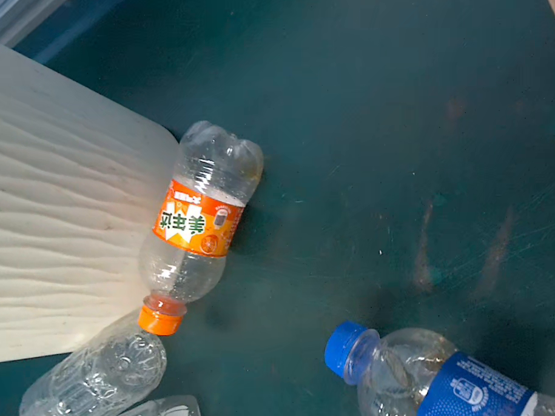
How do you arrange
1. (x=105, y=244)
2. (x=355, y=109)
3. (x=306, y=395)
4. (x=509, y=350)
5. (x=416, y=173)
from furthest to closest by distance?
(x=105, y=244)
(x=355, y=109)
(x=306, y=395)
(x=416, y=173)
(x=509, y=350)

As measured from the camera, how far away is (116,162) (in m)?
0.36

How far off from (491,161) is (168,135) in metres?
0.32

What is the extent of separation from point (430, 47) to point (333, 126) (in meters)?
0.09

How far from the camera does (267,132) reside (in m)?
0.37

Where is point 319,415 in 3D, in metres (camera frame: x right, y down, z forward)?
(0.030, 0.133, 0.279)

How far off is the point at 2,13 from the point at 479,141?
55.5 centimetres

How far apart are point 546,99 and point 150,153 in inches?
12.66

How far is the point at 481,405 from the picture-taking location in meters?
0.16

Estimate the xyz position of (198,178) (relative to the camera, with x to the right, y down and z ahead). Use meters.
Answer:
(-0.053, -0.020, 0.325)

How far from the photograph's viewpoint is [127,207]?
36.1cm

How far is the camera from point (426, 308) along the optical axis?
24.1cm

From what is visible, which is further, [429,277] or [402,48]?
[402,48]

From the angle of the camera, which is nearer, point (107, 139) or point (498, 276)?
point (498, 276)

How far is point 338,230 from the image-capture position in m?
0.30

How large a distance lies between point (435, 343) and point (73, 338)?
11.85 inches

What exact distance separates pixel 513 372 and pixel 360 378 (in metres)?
0.09

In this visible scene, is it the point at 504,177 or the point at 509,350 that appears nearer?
the point at 509,350

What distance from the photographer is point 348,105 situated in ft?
1.03

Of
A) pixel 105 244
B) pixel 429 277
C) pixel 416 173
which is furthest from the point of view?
pixel 105 244

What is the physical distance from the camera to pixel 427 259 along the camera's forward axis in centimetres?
24.7

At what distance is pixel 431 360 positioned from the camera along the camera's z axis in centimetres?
19.1

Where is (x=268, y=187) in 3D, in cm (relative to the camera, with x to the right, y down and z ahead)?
(-0.3, -1.6, 35.4)
